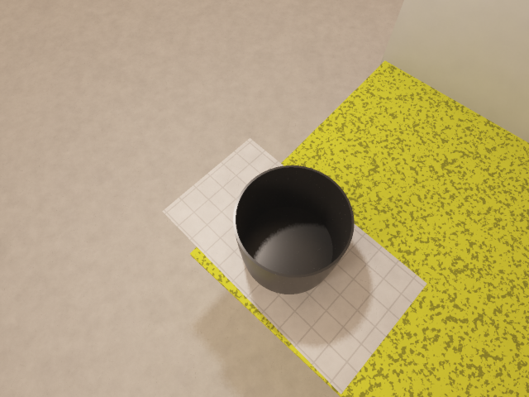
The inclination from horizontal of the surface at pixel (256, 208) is 88°.
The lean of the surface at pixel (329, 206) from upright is 1°.
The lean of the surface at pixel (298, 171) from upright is 2°.
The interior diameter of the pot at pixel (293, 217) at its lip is 227 millimetres.
